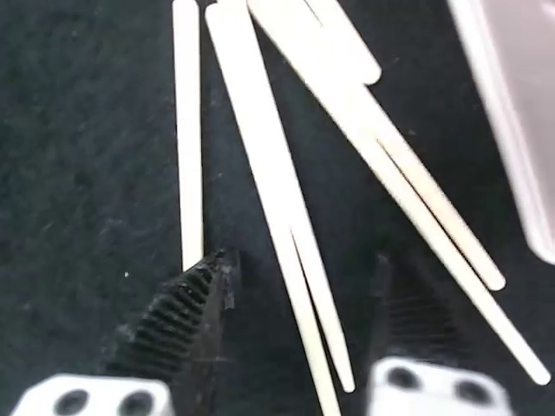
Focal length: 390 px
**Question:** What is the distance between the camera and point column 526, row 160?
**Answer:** 4.5 in

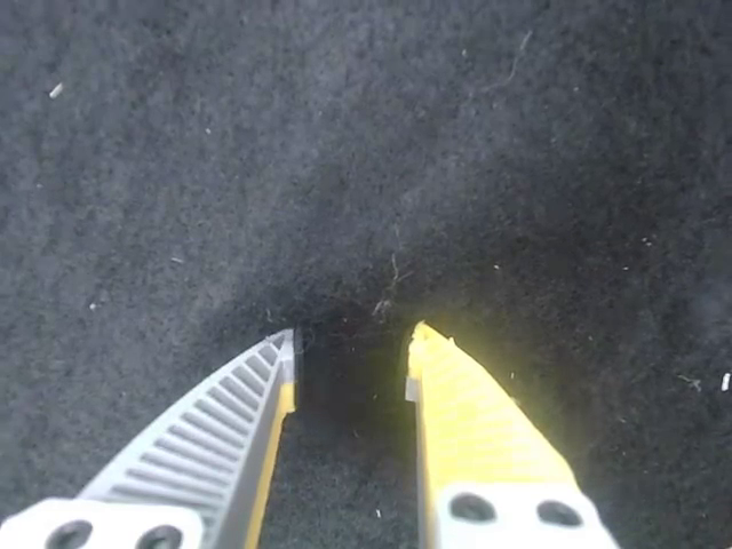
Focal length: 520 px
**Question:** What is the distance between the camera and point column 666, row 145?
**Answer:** 3.6 in

